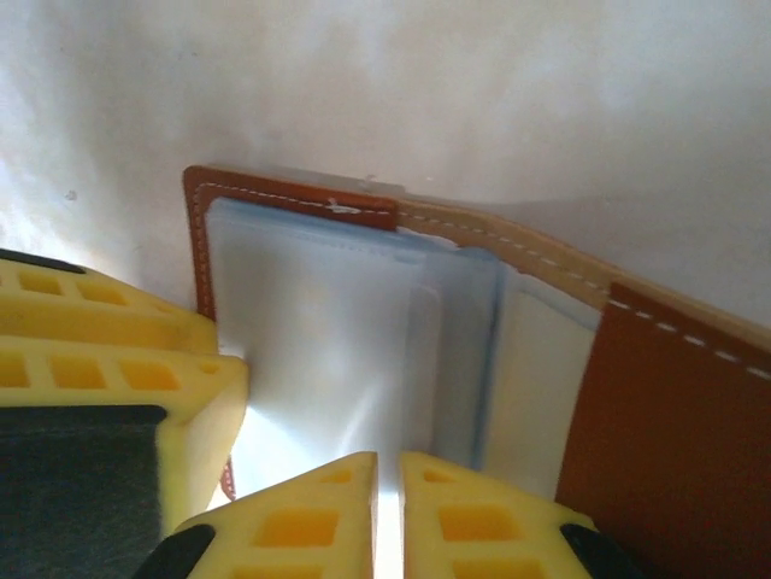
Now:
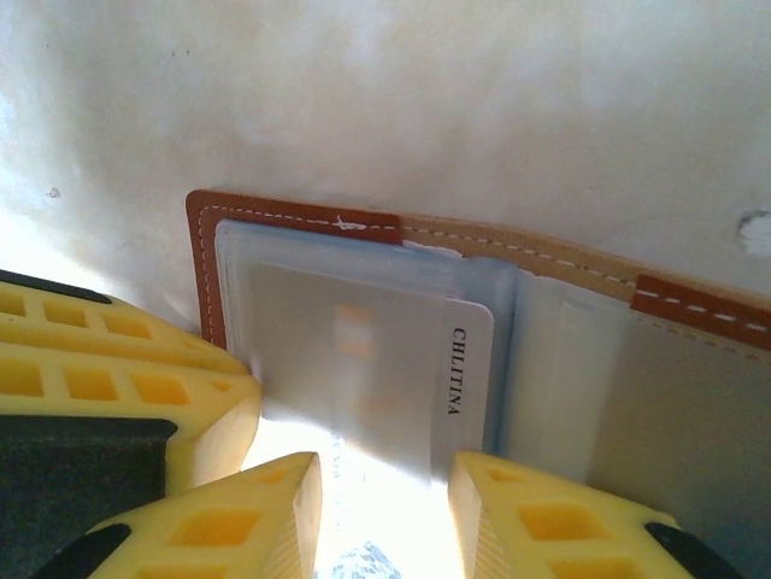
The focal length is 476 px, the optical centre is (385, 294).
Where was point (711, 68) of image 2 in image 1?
[745, 68]
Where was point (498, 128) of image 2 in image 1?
[509, 134]
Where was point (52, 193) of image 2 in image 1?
[69, 195]
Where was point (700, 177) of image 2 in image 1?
[730, 189]
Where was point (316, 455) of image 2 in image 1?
moved
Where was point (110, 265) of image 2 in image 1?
[125, 267]
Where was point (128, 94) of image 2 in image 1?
[138, 97]
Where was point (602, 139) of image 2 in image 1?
[622, 146]
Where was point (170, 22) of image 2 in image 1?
[177, 24]
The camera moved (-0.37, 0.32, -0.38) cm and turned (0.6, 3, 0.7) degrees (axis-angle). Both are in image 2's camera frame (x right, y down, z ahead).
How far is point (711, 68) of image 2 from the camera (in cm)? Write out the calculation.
Match in image 1: (745, 68)
Lens distortion: small
Corrected for the turn = (745, 68) rotated by (-0.6, -3, -0.7) degrees = (703, 78)
Disparity in y = 78 − 68 = 10 px
Pixels from centre = 78 − 294 = -216 px
Depth = (focal length × move down − pixels from centre × move ahead) ÷ disparity = (476 × 0.32 − (-216) × (-0.38)) ÷ 10 = (152.32 − 82.08) ÷ 10 = 70.24 ÷ 10 = 7.0 cm
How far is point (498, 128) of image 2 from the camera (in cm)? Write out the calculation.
Match in image 1: (509, 134)
Lens distortion: small
Corrected for the turn = (509, 134) rotated by (-0.6, -3, -0.7) degrees = (480, 140)
Disparity in x = 480 − 498 = -18 px
Pixels from centre = 480 − 385 = 95 px
Depth = (focal length × move right − pixels from centre × move ahead) ÷ disparity = (476 × (-0.37) − 95 × (-0.38)) ÷ (-18) = (-176.12 − (-36.1)) ÷ (-18) = -140.02 ÷ (-18) = 7.8 cm
